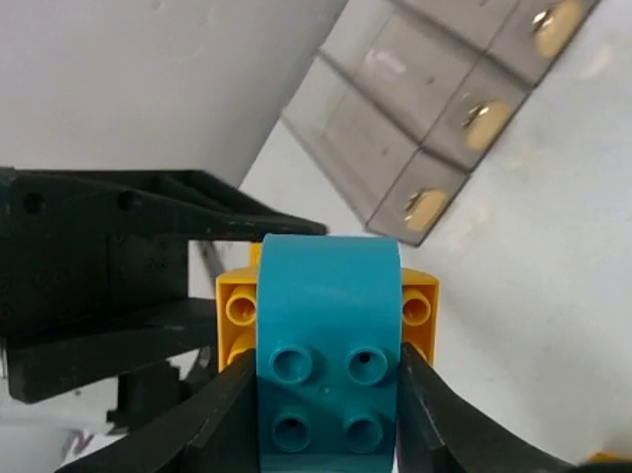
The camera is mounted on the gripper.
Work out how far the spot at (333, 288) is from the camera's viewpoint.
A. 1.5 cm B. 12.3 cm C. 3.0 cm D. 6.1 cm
B
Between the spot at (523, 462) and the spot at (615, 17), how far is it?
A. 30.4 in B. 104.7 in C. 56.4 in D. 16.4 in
D
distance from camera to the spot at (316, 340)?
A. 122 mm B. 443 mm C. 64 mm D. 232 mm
A
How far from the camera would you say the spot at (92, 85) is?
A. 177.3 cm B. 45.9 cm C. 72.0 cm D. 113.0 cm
C
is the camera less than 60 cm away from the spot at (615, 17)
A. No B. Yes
B
